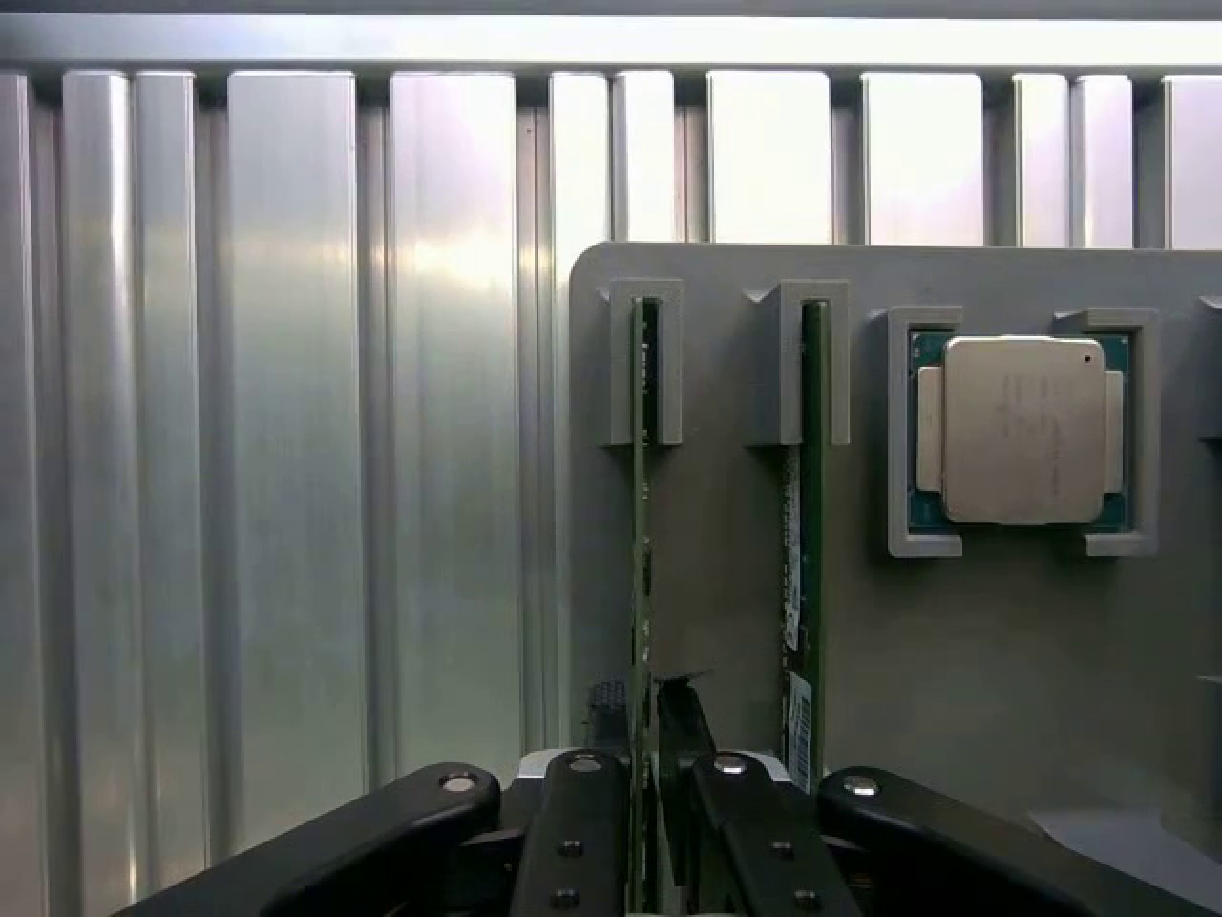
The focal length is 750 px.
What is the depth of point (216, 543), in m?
0.186
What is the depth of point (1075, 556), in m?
0.185
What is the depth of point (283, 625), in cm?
18.7
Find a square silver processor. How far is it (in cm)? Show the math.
Pixel: (1024, 400)
Opposite edges: (1024, 337), (1024, 524)
Size in the image = 524 − 337 = 187 px
Actual size ≈ 4.3 cm
Distance = focal length × actual size ÷ size in the image = 750 × 4.3 ÷ 187 = 17.2 cm
